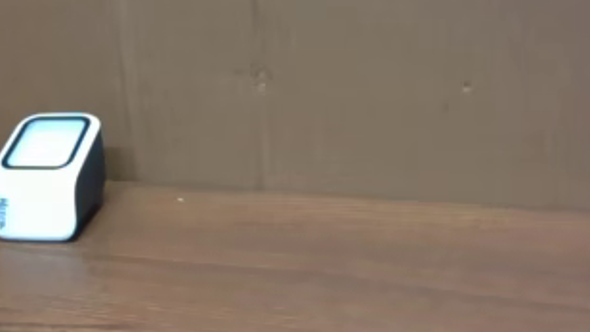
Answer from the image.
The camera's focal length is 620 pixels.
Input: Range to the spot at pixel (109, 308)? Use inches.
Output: 17.8 inches
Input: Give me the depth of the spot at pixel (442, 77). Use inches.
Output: 23.2 inches
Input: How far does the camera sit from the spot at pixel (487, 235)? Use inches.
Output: 22.2 inches
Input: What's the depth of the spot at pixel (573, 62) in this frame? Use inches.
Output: 22.1 inches
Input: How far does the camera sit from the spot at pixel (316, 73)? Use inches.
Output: 24.0 inches
